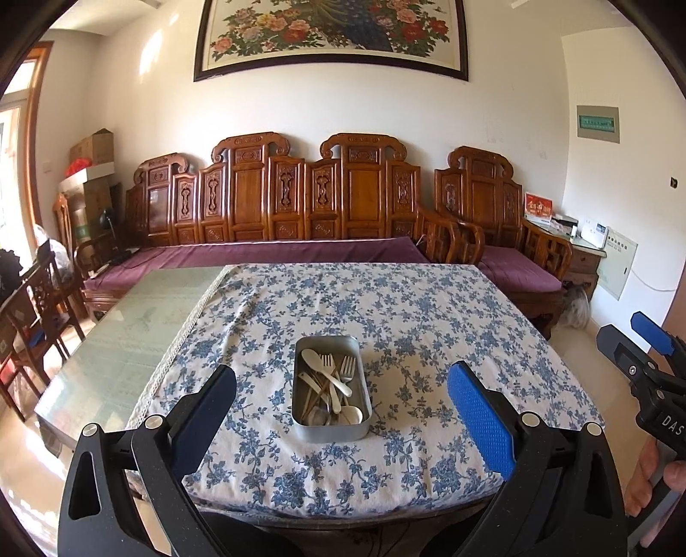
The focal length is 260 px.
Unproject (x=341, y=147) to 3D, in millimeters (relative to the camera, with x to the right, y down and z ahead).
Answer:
(-10, -859, 1408)

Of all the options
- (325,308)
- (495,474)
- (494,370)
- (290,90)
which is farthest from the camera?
(290,90)

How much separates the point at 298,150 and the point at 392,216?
71.6cm

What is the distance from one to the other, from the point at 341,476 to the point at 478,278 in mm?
838

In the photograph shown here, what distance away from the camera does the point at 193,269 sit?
3.019 feet

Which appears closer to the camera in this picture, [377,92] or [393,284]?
[393,284]

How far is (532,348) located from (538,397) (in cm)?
17.4

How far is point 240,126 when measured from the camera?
4.409 feet

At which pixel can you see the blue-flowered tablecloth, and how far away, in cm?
(428, 325), 64.7 cm

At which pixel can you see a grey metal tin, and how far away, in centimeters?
(330, 429), 34.9 centimeters

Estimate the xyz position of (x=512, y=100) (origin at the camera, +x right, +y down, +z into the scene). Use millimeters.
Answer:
(1223, -1377, 1218)

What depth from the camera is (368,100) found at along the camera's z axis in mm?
1305

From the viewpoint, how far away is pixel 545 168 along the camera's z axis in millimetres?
1424

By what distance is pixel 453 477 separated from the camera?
0.991ft

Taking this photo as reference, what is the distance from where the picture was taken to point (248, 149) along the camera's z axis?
4.545 ft

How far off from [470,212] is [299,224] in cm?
110.1

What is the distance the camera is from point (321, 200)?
150.6cm

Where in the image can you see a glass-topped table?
[128, 325]

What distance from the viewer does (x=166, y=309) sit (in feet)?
2.208
